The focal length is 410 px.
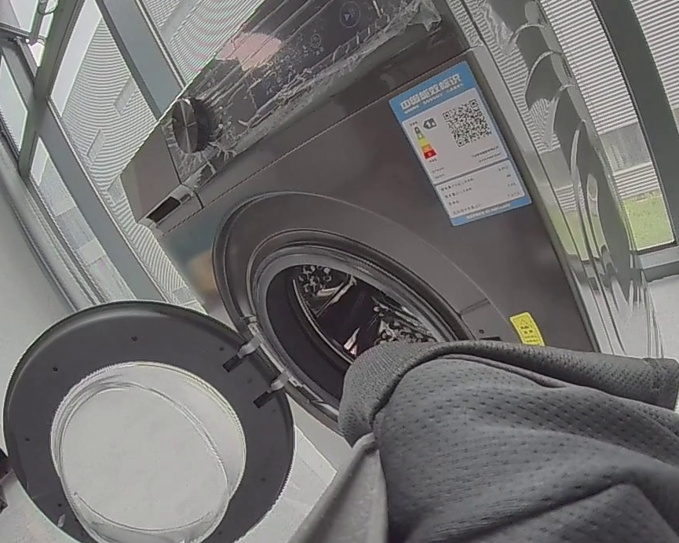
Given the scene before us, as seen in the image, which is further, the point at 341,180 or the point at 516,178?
the point at 341,180

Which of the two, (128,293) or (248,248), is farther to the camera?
(128,293)

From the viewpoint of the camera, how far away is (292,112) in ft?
1.082

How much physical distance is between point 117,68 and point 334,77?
1.928 m

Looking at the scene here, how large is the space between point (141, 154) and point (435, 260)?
1.432ft

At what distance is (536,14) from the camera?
0.405m

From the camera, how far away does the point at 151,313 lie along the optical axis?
1.883 feet

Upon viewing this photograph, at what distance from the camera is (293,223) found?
1.417ft

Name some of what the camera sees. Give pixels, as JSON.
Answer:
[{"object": "grey cloth", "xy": [538, 497]}]

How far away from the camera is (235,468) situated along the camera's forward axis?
0.618 meters

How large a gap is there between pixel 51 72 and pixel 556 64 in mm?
2858

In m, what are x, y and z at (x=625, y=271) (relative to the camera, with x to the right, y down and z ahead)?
(0.349, 0.007, 0.428)

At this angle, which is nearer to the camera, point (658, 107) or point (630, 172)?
point (658, 107)

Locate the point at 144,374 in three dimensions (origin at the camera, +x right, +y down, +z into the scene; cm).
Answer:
(-28.3, 15.2, 57.1)

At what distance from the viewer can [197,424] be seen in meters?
0.561

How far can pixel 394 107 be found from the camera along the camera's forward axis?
27.9 cm

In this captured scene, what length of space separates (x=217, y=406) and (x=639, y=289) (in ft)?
2.122

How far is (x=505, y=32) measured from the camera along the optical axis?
282mm
